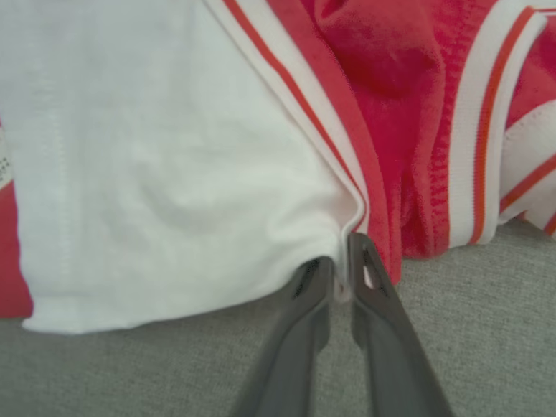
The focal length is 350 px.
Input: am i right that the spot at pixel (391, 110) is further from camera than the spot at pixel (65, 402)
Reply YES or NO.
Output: NO
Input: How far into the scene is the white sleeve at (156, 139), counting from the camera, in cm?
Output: 12.0
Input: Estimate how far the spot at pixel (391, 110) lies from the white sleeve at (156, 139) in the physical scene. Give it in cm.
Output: 7.8
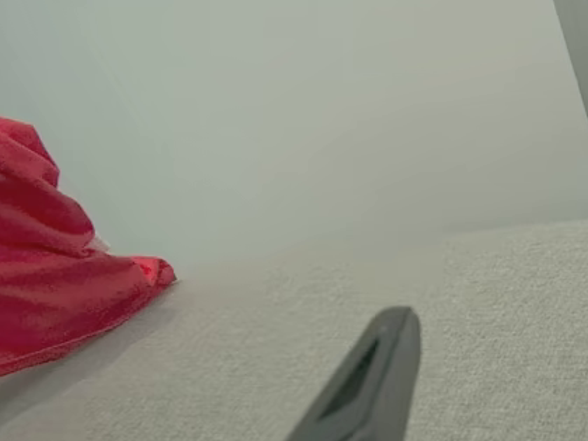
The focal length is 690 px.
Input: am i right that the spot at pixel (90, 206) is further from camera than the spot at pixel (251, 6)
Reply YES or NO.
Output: YES
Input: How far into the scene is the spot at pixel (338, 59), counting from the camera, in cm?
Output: 82.5
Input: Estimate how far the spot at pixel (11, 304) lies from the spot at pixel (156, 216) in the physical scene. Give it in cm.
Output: 64.2
